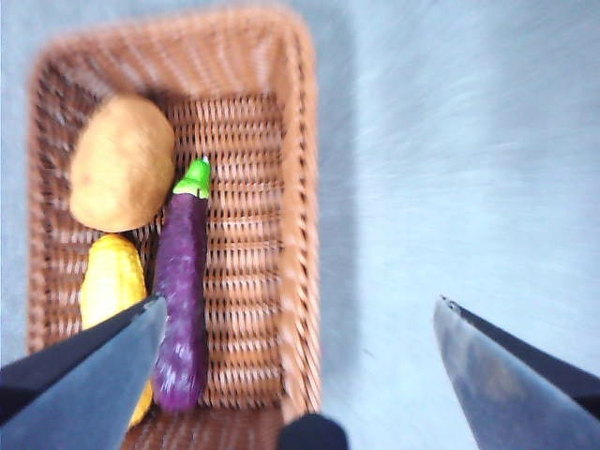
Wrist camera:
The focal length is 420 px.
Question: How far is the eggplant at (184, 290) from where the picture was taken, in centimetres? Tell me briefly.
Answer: From the lens, the eggplant at (184, 290) is about 26.4 centimetres away.

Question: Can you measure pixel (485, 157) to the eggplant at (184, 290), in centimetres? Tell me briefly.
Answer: A straight line from pixel (485, 157) to the eggplant at (184, 290) would be 21.7 centimetres long.

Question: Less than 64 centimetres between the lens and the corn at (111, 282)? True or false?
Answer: True

